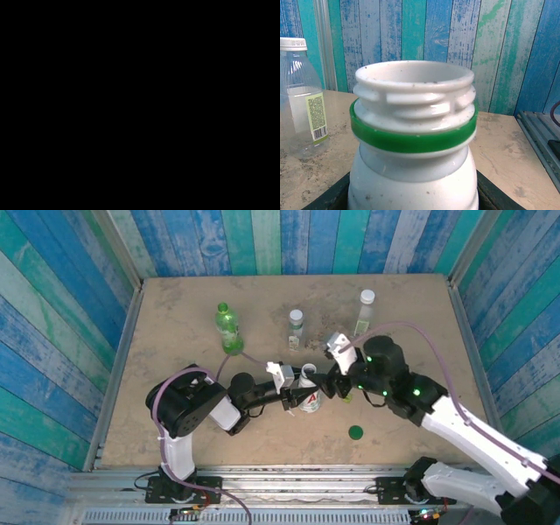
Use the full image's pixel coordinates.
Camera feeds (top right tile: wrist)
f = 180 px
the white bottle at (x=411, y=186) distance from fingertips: 42 millimeters
